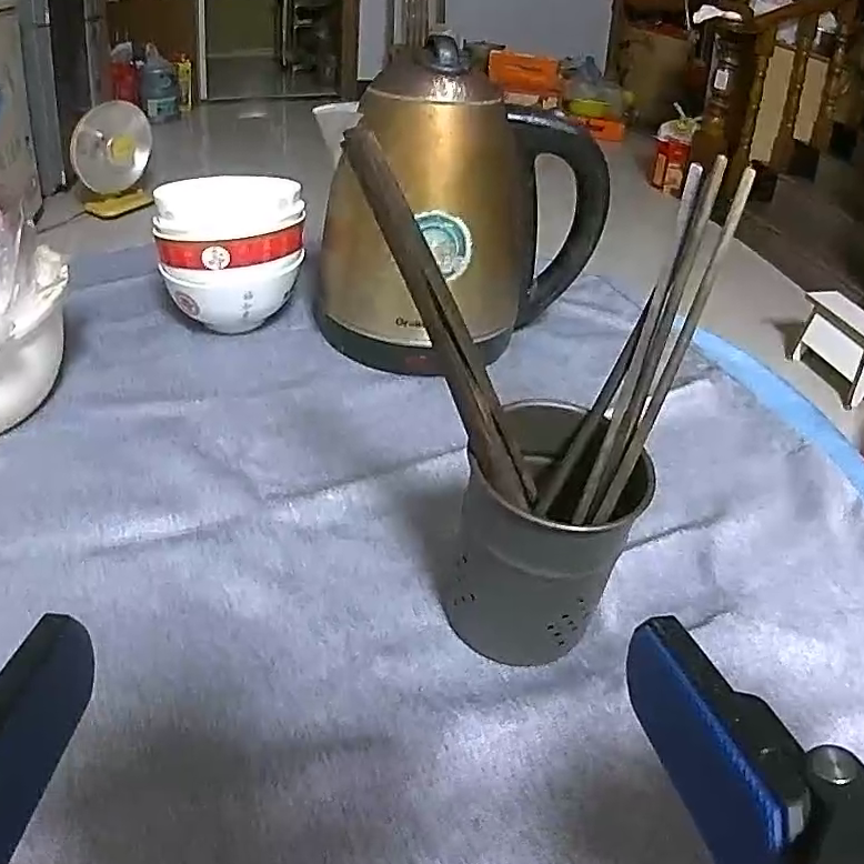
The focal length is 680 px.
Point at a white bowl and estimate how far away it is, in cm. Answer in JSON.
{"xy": [235, 299], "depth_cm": 49.4}
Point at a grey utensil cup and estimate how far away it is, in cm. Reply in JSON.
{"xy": [525, 584], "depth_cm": 27.0}
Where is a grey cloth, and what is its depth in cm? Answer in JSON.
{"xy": [365, 851], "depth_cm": 23.4}
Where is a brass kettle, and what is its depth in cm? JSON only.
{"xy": [458, 149], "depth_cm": 41.7}
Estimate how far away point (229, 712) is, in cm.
28.3
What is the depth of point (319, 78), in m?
4.37
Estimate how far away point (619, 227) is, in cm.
252.3
